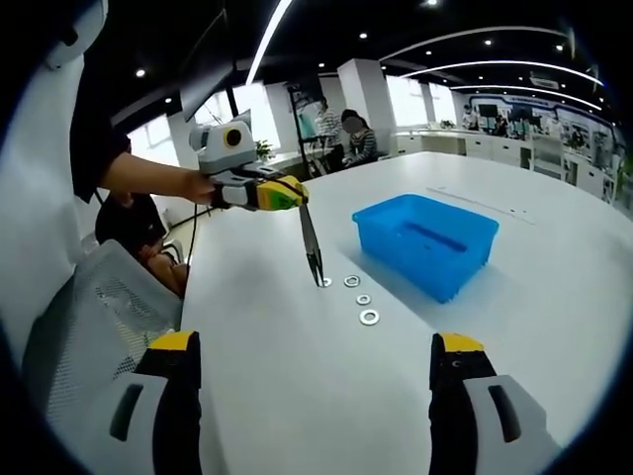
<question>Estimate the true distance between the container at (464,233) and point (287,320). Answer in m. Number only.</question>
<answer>0.248</answer>
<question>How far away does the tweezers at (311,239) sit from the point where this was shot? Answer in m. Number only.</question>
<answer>0.212</answer>
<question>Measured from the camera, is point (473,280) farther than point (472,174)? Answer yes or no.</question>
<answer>No</answer>
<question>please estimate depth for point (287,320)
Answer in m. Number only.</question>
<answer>0.209</answer>
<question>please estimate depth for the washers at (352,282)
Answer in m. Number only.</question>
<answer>0.241</answer>
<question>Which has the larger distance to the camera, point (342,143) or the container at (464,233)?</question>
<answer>point (342,143)</answer>
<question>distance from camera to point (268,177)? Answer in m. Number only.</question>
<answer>0.231</answer>
